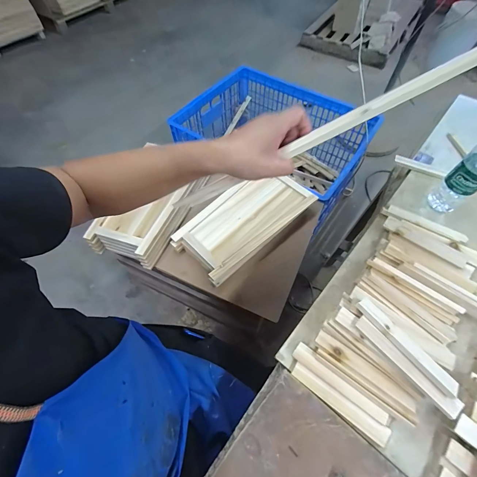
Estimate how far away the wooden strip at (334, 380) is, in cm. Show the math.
Endpoints: (296, 348), (389, 421)
Real size: about 18.8 cm
Apparent size = sqrt((389 - 296)^2 + (421 - 348)^2) = 118 px
Focal length: about 260 px
Distance from the camera = focal length * real size / apparent size = 260 * 18.8 / 118 = 41.4 cm
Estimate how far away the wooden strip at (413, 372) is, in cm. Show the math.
Endpoints: (358, 320), (459, 414)
Real size: about 19.9 cm
Apparent size = sqrt((459 - 358)^2 + (414 - 320)^2) = 138 px
Distance from the camera = focal length * real size / apparent size = 260 * 19.9 / 138 = 37.5 cm
